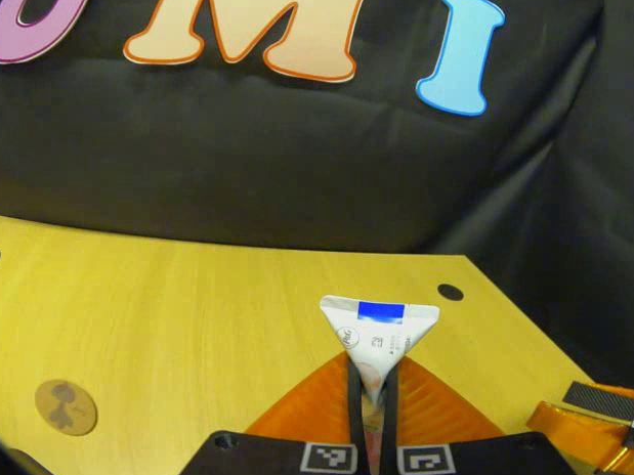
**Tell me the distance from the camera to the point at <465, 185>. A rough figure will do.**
The camera is separated from the point at <465, 185> by 68cm.

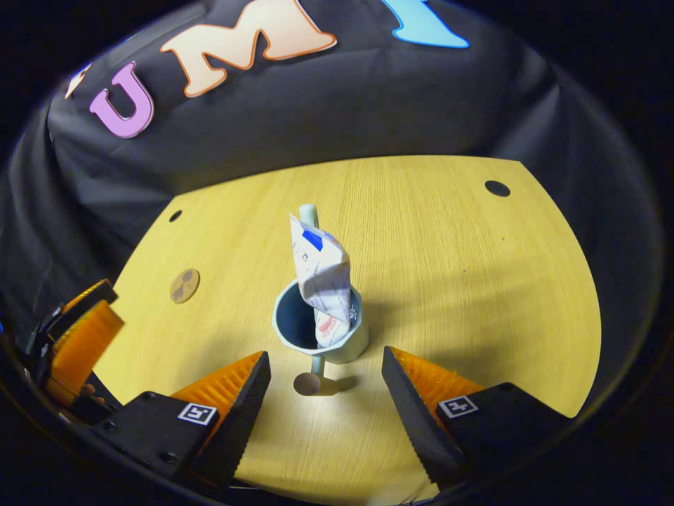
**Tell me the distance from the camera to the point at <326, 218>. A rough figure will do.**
The camera is separated from the point at <326, 218> by 41cm.

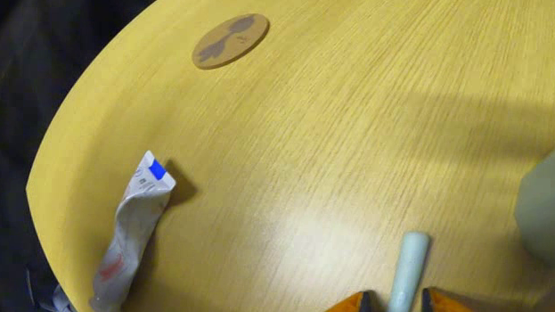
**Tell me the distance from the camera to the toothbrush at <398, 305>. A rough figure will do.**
The camera is separated from the toothbrush at <398, 305> by 12cm.

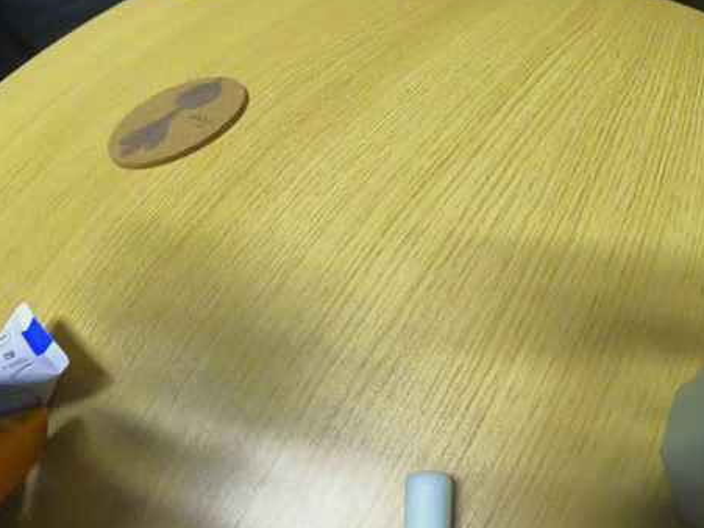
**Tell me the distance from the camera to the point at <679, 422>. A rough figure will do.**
The camera is separated from the point at <679, 422> by 12cm.

